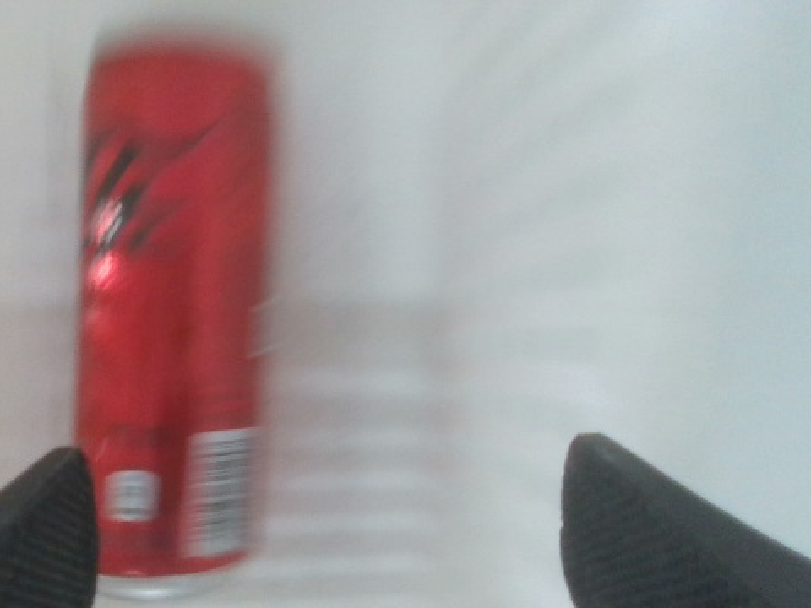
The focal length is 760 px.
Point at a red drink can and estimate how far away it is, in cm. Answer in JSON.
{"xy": [174, 321], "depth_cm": 19.4}
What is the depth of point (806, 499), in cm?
27.9
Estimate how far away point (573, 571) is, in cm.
11.4
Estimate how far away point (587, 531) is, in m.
0.108
